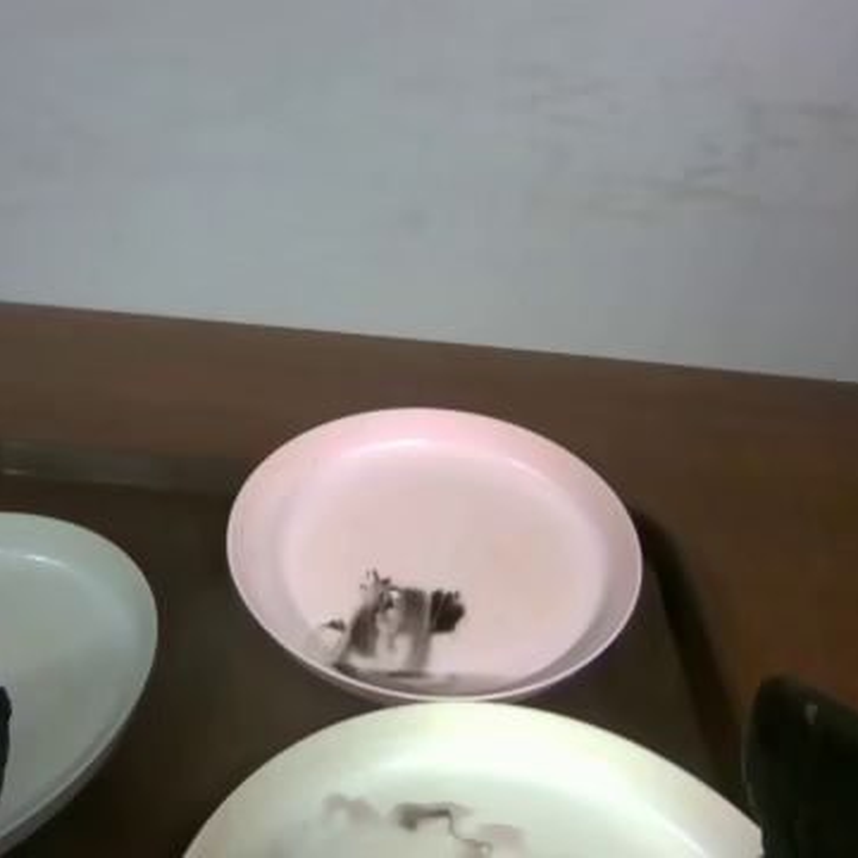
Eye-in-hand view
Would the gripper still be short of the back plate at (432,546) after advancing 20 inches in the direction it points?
nope
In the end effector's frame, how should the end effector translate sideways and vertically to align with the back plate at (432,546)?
You'd move 1.1 inches right and 5.5 inches down.
